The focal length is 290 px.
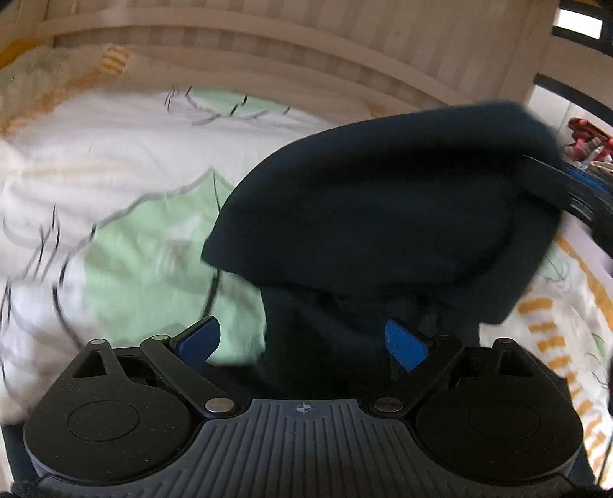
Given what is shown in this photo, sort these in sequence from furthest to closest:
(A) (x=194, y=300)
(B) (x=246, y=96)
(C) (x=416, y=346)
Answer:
(B) (x=246, y=96) → (A) (x=194, y=300) → (C) (x=416, y=346)

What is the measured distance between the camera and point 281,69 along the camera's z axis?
745 millimetres

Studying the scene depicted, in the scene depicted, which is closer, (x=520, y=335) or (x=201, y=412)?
(x=201, y=412)

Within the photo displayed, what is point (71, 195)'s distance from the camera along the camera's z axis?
216mm

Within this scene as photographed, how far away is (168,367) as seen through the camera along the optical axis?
75mm

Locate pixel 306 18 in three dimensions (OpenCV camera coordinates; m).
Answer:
(0.010, -0.751, 0.668)

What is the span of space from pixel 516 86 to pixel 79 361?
1393mm

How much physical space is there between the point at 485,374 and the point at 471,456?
0.110 feet

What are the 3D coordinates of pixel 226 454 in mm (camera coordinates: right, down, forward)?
(-15, 39, 45)

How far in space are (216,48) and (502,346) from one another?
0.984 m

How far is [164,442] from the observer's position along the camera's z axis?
0.146 ft

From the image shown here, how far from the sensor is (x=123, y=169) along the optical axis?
0.260m

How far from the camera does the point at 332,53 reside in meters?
0.736

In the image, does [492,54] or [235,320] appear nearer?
[235,320]

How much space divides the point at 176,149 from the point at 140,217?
0.105 metres

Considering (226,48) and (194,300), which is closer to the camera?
(194,300)

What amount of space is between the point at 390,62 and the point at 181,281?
0.963 meters

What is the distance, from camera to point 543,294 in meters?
0.315

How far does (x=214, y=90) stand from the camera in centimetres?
52.7

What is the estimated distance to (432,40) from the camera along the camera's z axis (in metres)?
0.728

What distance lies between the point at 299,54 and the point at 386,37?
0.310 meters

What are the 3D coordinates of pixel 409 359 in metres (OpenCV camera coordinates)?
(0.043, 0.042, 0.105)

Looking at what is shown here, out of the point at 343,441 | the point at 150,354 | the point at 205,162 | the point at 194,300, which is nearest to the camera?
the point at 343,441
